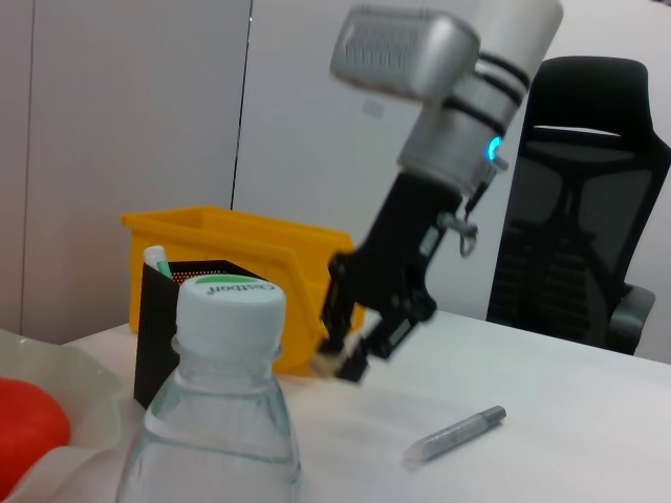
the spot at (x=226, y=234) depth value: 712 mm
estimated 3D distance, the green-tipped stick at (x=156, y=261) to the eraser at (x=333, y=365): 153 mm
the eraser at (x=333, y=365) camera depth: 480 mm
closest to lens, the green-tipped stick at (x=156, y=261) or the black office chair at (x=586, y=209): the green-tipped stick
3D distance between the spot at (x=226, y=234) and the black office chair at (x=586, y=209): 1290 mm
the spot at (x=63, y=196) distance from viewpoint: 622 mm
